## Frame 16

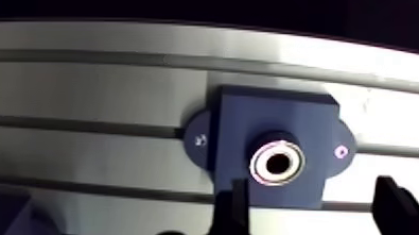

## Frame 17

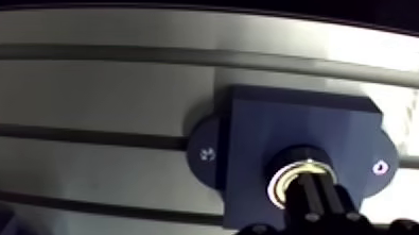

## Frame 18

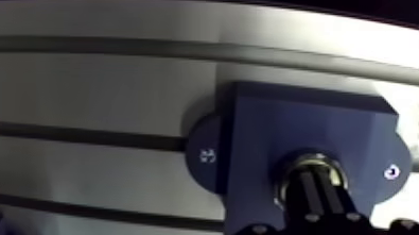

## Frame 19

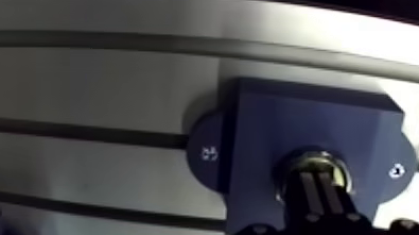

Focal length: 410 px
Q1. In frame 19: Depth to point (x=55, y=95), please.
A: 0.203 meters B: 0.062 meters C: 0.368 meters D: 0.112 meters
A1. A

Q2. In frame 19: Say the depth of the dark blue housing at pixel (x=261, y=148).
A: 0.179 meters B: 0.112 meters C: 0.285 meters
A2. A

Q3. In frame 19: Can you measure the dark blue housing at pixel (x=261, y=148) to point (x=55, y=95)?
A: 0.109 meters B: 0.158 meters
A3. A

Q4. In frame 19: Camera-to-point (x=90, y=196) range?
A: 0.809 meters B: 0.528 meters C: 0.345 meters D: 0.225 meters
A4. D

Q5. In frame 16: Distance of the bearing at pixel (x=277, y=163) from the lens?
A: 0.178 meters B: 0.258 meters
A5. B

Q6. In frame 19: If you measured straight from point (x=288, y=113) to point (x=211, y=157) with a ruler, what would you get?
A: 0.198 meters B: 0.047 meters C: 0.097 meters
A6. B

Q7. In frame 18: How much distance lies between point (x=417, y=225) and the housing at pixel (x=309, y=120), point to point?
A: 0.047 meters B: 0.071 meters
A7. B

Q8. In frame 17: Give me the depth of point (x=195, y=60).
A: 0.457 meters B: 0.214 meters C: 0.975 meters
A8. B

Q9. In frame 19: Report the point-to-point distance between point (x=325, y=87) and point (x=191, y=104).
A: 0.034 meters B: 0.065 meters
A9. B

